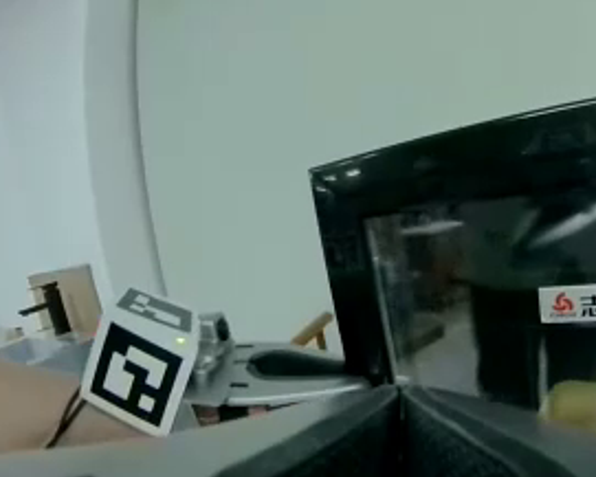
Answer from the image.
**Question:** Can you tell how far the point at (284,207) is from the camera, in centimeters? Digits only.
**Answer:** 95.5

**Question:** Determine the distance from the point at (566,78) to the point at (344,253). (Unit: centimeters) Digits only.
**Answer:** 80.0

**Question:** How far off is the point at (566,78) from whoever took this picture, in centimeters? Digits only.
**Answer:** 57.7

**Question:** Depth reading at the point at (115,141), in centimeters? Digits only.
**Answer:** 111.1

